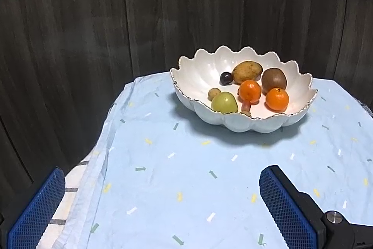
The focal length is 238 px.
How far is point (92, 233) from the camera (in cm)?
23.6
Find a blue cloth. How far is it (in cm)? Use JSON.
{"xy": [203, 223], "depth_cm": 24.8}
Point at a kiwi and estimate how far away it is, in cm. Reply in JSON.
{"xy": [273, 78], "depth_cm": 44.8}
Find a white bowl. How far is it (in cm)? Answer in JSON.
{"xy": [196, 76], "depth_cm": 51.7}
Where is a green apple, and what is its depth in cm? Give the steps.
Location: (224, 102)
Edge pixels: (211, 103), (237, 103)
Apparent size = 237 - 211 = 26 px
Real size ~ 4.4 cm
Depth = focal length * real size / apparent size = 238 * 4.4 / 26 = 40.3 cm
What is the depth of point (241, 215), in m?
0.25
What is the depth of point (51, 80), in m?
0.56
